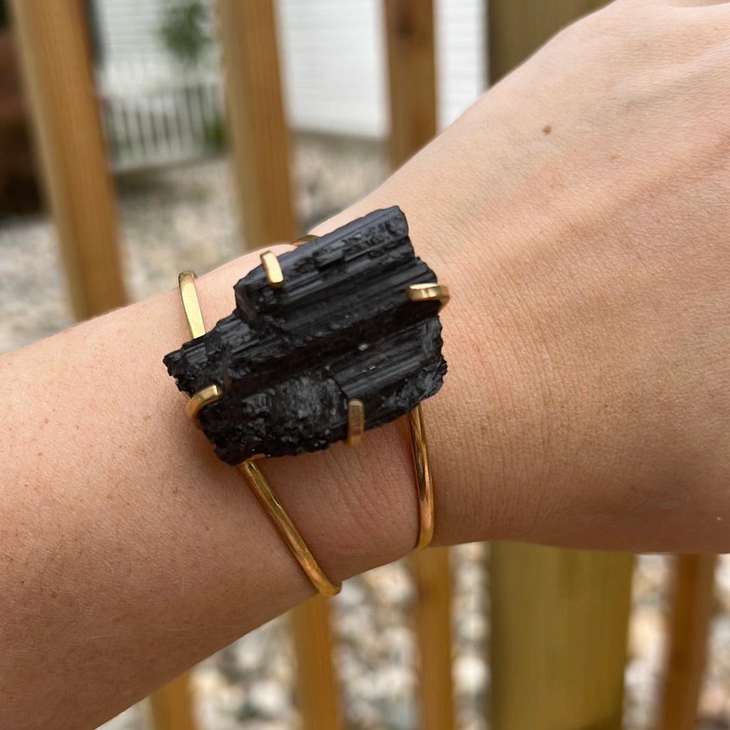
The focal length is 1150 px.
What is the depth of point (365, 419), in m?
0.188
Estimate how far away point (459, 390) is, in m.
0.201
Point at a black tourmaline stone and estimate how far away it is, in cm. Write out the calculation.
Location: (318, 344)
Opposite edges: (201, 425), (427, 268)
Span in pixels = √((427 - 201)² + (425 - 268)²) = 275 px
Physical span ≈ 4.5 cm
Distance = focal length · physical span / span in pixels = 1150 · 4.5 / 275 = 18.8 cm
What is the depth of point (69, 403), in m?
0.195
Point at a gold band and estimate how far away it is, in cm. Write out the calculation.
Location: (263, 484)
Opposite edges: (178, 280), (423, 548)
Span in pixels = √((423 - 178)² + (548 - 280)²) = 363 px
Physical span ≈ 6.2 cm
Distance = focal length · physical span / span in pixels = 1150 · 6.2 / 363 = 19.6 cm
